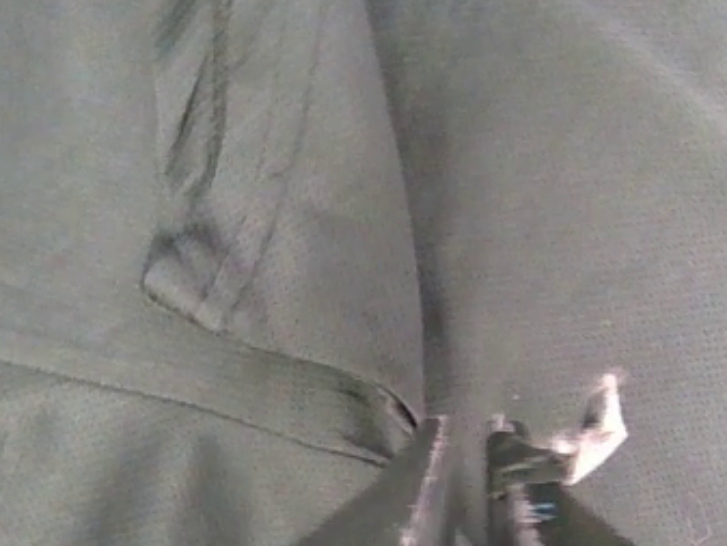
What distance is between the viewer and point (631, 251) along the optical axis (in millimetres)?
169

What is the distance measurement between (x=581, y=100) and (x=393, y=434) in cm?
7.8

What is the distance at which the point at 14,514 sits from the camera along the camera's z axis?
17.5cm

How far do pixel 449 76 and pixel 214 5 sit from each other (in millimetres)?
48

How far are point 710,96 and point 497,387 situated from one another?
0.242 feet

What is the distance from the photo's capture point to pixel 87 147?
7.03 inches

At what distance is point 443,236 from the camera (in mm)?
172

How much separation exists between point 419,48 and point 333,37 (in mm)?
17

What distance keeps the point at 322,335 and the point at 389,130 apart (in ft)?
0.141

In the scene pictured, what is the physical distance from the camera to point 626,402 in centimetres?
17.0

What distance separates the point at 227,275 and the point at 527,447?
7.4cm

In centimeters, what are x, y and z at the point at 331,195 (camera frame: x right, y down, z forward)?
(-0.6, -1.5, 17.2)

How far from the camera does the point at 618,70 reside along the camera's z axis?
0.553 feet

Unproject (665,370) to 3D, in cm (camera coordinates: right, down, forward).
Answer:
(6.3, 2.0, 16.9)

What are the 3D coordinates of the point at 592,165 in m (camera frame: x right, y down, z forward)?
(0.047, -0.022, 0.170)

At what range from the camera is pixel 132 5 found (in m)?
0.177

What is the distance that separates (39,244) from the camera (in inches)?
7.08

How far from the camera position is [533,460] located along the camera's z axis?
121mm
